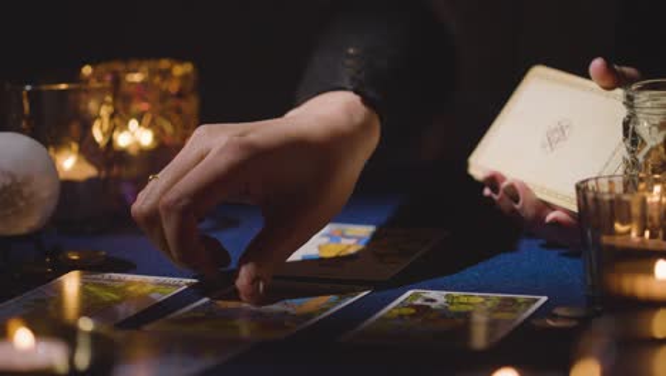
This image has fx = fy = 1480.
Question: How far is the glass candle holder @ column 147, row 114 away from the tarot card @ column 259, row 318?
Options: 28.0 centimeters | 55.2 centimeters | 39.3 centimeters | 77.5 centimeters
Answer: 28.0 centimeters

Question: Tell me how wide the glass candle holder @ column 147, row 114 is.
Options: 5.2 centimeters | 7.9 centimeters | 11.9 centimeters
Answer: 7.9 centimeters

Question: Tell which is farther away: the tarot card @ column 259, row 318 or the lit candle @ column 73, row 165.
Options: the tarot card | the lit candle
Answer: the lit candle

